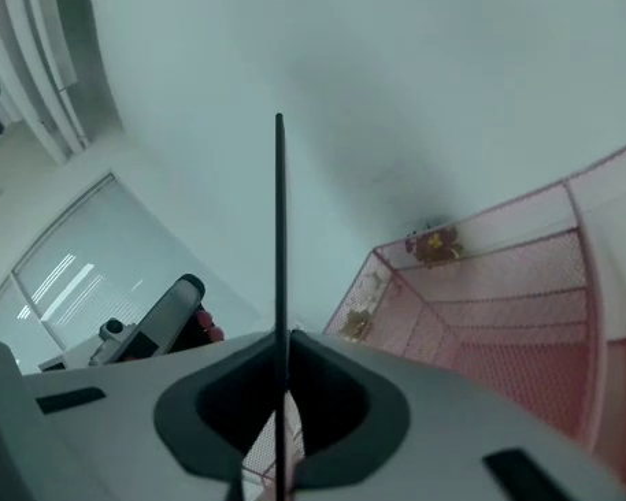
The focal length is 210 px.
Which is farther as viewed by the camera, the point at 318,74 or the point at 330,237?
the point at 330,237

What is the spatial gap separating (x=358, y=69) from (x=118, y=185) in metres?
1.568

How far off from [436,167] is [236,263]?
1.253m

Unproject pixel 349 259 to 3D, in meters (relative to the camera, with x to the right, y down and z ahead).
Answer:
(0.117, 0.028, 0.654)

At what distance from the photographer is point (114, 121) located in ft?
3.183

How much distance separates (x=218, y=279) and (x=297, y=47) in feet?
4.232

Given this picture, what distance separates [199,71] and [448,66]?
57.5 centimetres

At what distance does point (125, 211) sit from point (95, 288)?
0.535 metres

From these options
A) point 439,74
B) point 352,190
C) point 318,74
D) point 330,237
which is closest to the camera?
point 439,74

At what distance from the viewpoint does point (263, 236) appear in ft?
2.766

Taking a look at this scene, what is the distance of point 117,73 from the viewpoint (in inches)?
20.91

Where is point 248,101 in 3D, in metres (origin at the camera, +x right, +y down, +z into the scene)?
(-0.147, -0.358, 0.409)

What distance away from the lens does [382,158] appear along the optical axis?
14.98 inches

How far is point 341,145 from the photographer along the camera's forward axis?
40.5cm

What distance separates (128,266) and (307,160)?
4.218 ft

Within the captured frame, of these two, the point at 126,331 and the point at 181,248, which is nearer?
the point at 126,331

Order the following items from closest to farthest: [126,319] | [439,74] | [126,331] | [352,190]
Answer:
[126,331] < [439,74] < [352,190] < [126,319]

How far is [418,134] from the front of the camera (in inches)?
12.40

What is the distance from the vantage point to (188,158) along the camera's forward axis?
0.755 meters

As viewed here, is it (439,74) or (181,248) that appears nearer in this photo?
(439,74)

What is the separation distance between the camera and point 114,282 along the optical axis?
0.937m

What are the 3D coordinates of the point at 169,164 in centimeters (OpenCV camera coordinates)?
(-78.5, -46.7, 91.6)

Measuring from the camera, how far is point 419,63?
22.6 cm
